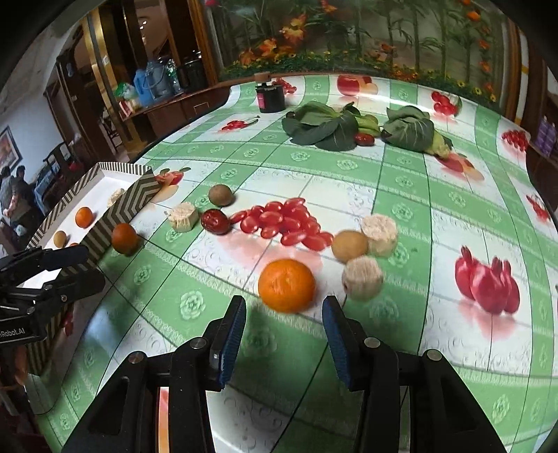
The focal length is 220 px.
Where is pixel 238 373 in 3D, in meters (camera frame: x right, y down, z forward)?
(-0.025, 0.075, 0.111)

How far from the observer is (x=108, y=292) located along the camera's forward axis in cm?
15.8

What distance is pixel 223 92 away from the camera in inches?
42.03

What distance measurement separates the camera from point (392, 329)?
11.5 centimetres

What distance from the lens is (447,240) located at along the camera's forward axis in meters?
0.14

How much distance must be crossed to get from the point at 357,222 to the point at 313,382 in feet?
0.41

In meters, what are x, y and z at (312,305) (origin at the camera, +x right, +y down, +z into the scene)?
(0.020, 0.037, 0.133)

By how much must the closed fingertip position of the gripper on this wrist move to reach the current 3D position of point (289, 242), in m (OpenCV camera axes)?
(0.006, -0.041, 0.037)

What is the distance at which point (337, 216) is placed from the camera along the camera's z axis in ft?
0.58

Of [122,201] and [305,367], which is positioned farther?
[122,201]

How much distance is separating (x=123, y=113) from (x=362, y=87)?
6.593ft

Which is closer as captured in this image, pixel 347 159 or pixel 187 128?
pixel 347 159

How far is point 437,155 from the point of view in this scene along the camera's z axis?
8.98 inches

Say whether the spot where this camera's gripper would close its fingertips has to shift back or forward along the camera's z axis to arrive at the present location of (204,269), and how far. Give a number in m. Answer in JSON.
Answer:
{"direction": "forward", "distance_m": 0.032}

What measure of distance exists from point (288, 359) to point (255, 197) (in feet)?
0.49

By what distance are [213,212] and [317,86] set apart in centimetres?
41.6

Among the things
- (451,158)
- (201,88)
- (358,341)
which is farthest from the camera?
(201,88)

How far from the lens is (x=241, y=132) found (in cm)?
32.5

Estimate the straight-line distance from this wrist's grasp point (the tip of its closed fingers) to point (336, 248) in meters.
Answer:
0.05

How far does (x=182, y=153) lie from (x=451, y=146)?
447 millimetres

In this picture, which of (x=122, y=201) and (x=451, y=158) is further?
(x=451, y=158)

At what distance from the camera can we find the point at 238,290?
147 mm

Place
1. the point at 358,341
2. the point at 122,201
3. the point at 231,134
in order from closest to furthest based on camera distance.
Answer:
the point at 358,341, the point at 122,201, the point at 231,134

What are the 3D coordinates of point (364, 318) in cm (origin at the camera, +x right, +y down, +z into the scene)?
(5.2, 4.4, 12.3)

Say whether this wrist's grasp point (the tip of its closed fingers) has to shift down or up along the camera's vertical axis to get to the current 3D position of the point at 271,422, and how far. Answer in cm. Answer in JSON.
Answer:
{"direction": "down", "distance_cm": 6.1}

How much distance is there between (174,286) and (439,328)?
197 mm

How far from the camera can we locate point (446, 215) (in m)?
0.16
